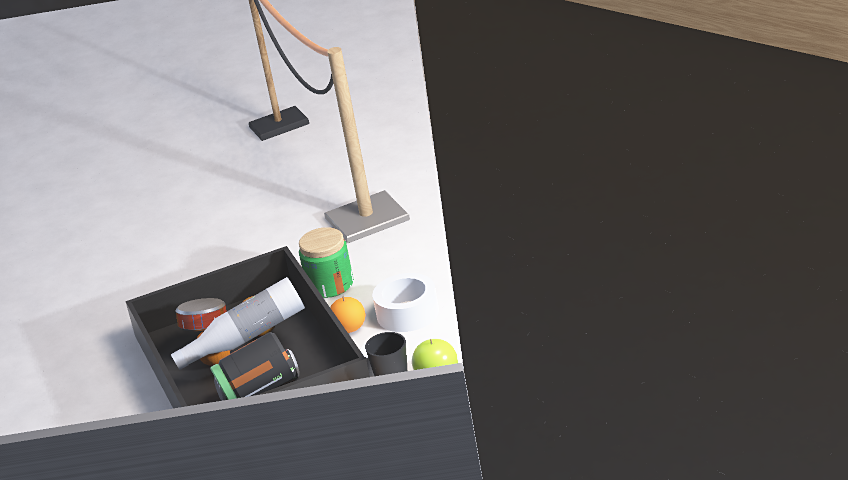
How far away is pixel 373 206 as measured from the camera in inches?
148.57

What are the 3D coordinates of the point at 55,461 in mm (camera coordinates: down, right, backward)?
(312, -518, -2855)

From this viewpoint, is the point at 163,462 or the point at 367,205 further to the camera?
the point at 367,205

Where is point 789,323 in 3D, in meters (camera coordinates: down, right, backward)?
(0.201, 0.881, -4.890)

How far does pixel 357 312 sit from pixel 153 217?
63.1 cm

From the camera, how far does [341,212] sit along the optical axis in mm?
3773

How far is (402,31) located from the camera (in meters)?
4.397

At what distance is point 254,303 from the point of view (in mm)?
3366

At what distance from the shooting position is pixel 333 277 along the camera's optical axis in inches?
139.34

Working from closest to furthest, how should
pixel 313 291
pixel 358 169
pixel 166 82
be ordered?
1. pixel 313 291
2. pixel 358 169
3. pixel 166 82

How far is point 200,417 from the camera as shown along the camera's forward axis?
2830mm

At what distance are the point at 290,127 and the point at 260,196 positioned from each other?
0.246 meters

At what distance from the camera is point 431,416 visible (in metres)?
2.854

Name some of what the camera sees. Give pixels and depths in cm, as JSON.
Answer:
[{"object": "jar", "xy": [254, 368], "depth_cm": 323.3}]

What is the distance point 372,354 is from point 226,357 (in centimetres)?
23.6

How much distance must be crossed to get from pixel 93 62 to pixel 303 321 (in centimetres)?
123.9

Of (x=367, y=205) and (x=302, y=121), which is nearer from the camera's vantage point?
(x=367, y=205)

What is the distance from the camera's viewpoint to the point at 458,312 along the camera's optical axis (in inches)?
202.34
